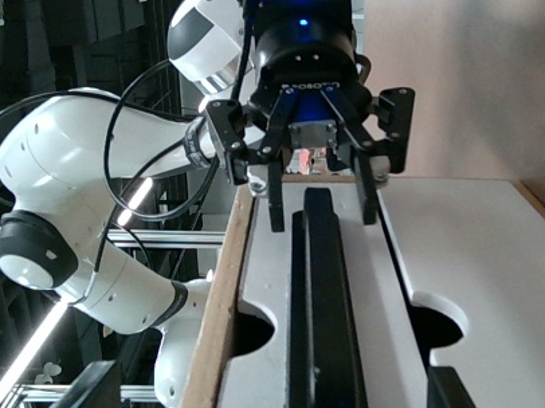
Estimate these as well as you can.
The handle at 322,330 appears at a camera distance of 16.5cm.
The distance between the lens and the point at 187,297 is 105.1cm.
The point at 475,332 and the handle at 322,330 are 7.7cm apart.
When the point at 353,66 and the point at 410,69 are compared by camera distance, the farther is the point at 410,69.
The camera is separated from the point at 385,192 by 34.1cm.
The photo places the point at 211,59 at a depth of 45.0cm.
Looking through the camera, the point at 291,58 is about 32.2cm away.
